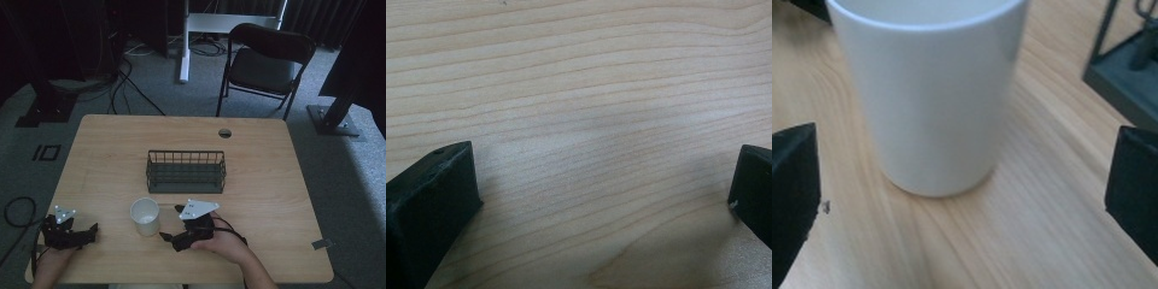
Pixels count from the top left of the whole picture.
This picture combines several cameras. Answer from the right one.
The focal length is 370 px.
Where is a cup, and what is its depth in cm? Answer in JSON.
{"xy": [932, 60], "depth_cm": 11.0}
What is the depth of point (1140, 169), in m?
0.084
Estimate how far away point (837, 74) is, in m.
0.246
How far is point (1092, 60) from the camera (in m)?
0.216
